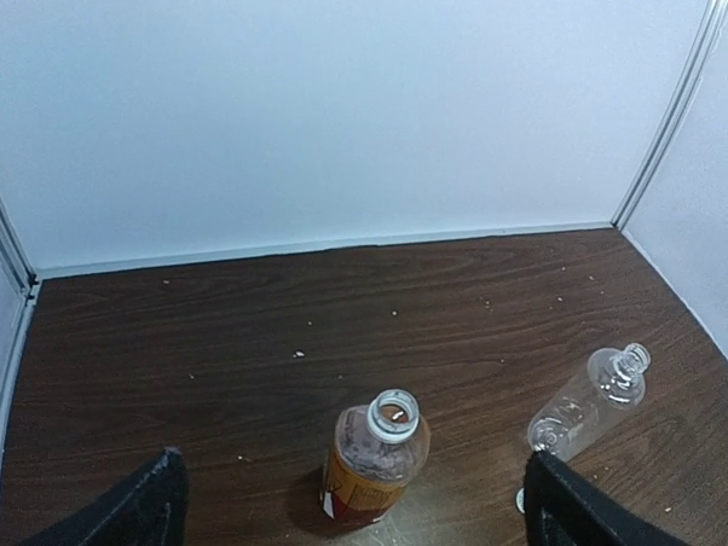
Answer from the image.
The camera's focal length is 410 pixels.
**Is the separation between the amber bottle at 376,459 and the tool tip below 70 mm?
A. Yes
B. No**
B

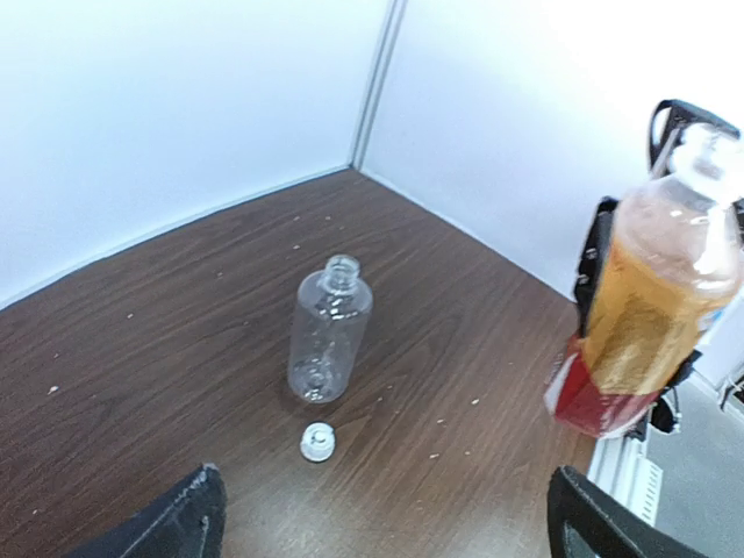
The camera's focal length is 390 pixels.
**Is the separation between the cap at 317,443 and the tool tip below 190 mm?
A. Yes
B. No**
B

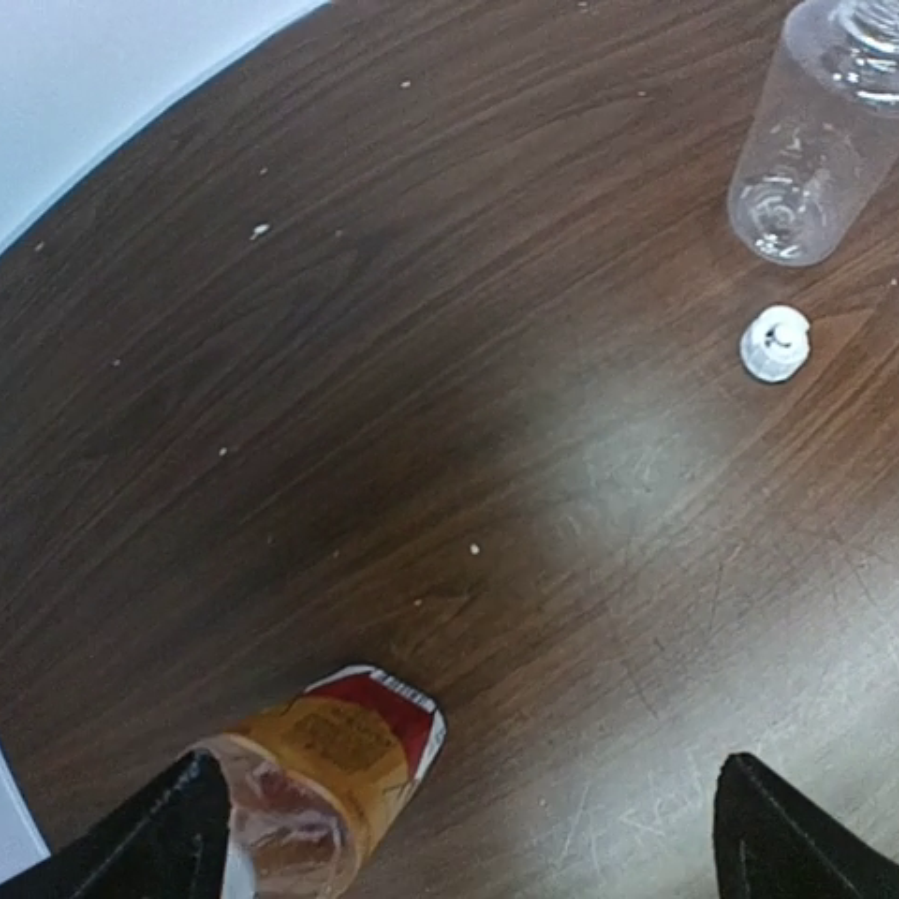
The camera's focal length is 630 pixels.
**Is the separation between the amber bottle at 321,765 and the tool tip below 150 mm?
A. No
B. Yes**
B

